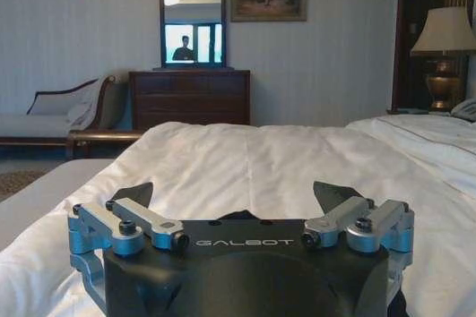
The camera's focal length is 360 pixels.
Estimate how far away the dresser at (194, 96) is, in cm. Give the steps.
Real size ≈ 111.5 cm
Edges: (132, 100), (248, 94)
Size in pixels = √((248 - 132)² + (100 - 94)²) = 116 px
Distance = focal length · real size / size in pixels = 360 · 111.5 / 116 = 346.0 cm
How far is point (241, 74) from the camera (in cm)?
332.2
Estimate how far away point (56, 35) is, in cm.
382.6
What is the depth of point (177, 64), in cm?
378.8
